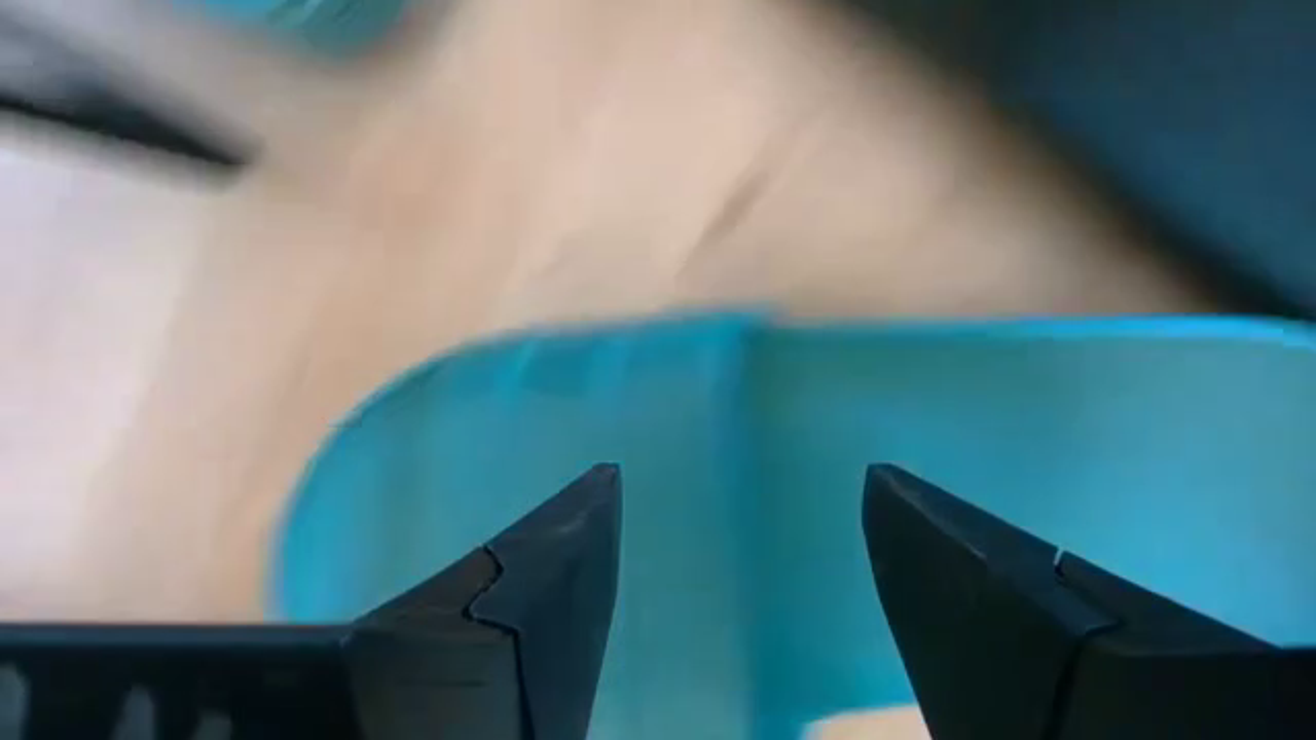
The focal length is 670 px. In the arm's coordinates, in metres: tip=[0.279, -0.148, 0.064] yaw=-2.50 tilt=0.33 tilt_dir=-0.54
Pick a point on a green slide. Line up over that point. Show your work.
Green slide: pixel (825, 412)
Going straight down, the gripper lands at: (735, 440)
Error right in the image ≈ 0.022 m
Error up in the image ≈ 0.007 m
Image right, in the arm's axes = (cos(yaw), sin(yaw)) = (cos(-2.50), sin(-2.50)) = (-0.801, -0.598)
Image up, in the arm's axes = (-sin(yaw), cos(yaw)) = (0.598, -0.801)
Move = error right · image right + error up · image up = 0.022 · (-0.801, -0.598) + 0.007 · (0.598, -0.801) = (-0.013, -0.019) m
New position = tip + move = (0.279, -0.148) + (-0.013, -0.019) = (0.266, -0.167) m
Distance to move = √((-0.013)² + (-0.019)²) = 0.023 m
Already lined up (within 0.02 m)? 0.023 ≥ 0.02, so no
